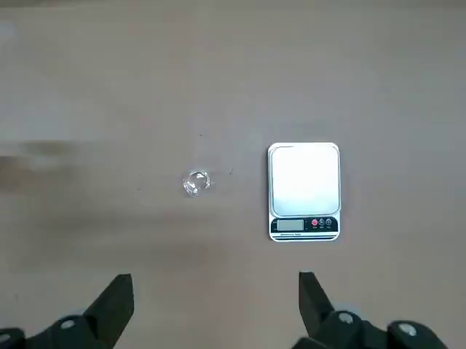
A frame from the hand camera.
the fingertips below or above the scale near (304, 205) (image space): below
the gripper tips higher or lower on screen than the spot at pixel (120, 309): higher
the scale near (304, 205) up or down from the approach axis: down
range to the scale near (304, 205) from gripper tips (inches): 17
